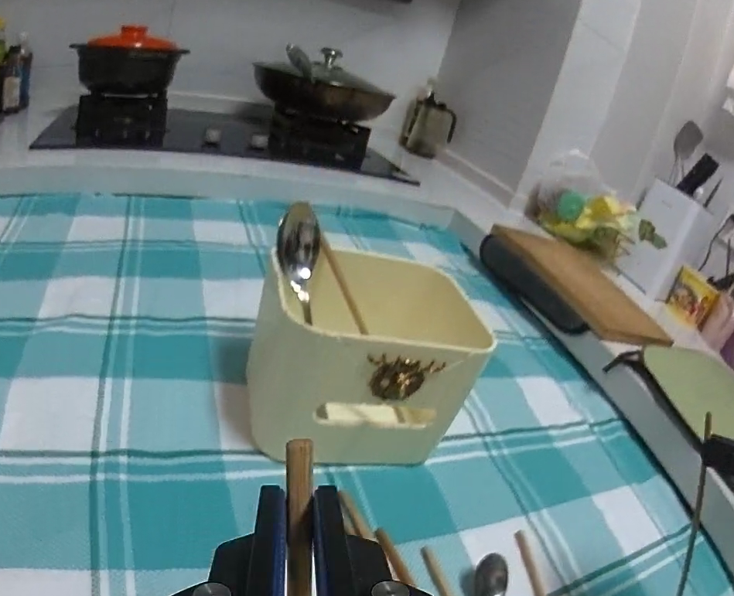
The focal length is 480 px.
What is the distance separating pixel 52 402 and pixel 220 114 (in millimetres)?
976

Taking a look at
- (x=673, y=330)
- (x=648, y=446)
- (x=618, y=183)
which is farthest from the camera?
(x=618, y=183)

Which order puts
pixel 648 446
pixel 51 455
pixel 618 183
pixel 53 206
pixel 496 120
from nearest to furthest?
pixel 51 455, pixel 648 446, pixel 53 206, pixel 618 183, pixel 496 120

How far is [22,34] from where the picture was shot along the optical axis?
79.9 centimetres

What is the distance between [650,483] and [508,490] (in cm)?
22.9

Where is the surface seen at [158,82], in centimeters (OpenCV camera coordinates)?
(-39.6, -45.5, 83.2)

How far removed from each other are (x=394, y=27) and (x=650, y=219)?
842 mm

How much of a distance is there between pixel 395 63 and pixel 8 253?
3.812 feet

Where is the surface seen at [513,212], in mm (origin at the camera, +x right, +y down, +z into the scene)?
(343, -205, 1074)

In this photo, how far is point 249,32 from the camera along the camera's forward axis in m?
1.095

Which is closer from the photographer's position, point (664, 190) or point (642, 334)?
point (642, 334)

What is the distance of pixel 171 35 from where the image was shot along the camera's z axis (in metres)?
1.018

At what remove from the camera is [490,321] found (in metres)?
0.652

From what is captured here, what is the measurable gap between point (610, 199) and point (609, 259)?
16.1 centimetres

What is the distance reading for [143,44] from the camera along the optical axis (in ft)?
2.486

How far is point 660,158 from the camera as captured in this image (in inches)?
37.06

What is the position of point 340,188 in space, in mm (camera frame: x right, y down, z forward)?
(-41, -190, 810)

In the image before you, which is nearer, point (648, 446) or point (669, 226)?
point (648, 446)

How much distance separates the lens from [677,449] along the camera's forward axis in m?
0.465

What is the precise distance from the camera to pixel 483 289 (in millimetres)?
765

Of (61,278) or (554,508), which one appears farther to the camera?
(61,278)

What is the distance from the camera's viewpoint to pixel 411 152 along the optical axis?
1.320 metres

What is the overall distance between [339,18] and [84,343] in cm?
114.6
